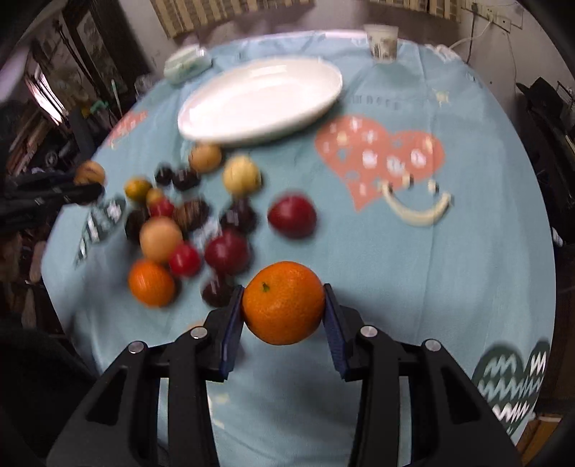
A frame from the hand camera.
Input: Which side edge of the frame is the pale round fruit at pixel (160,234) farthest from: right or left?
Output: Right.
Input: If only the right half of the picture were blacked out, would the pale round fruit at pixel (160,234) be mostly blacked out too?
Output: No.
